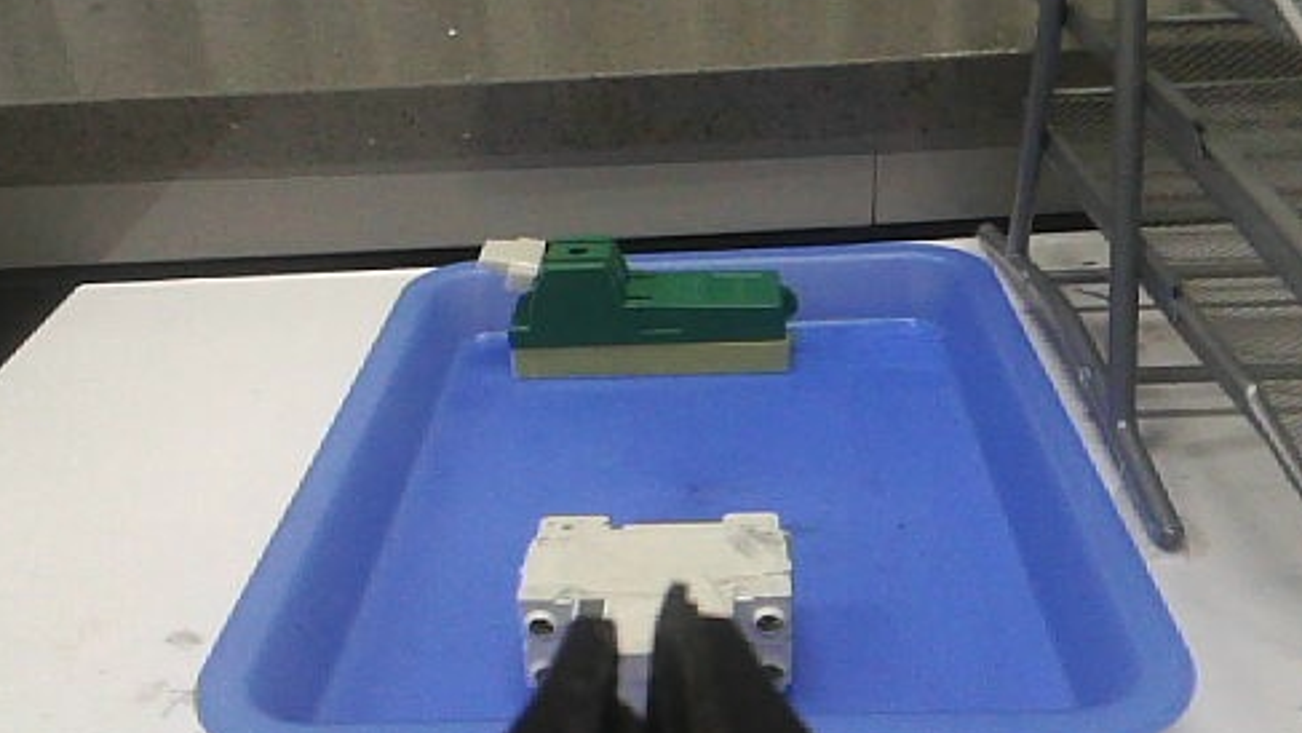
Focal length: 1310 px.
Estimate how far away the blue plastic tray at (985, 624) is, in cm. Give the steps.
True size ≈ 25.7 cm
Edges: (284, 517), (1110, 504)
Apparent size = sqrt((1110 - 284)^2 + (517 - 504)^2) = 826 px
Distance from the camera = focal length * true size / apparent size = 1310 * 25.7 / 826 = 40.8 cm
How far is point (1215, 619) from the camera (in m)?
0.397
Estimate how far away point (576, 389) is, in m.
0.548
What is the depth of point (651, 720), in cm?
11.9
